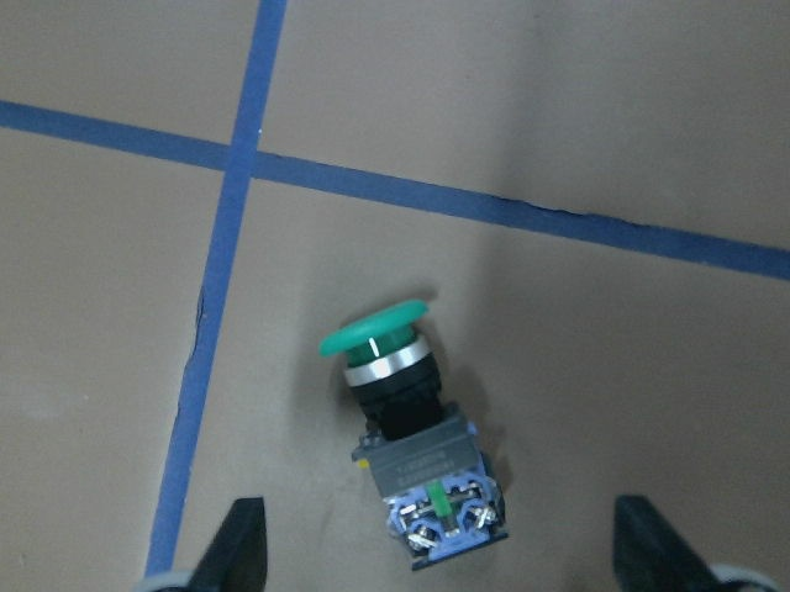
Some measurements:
offset fingertips→the blue terminal block at <435, 480>, gripper frame, all three axes
Use a full sentence. The blue terminal block at <435, 480> is 1 mm to the left, 0 mm up and 14 mm forward.
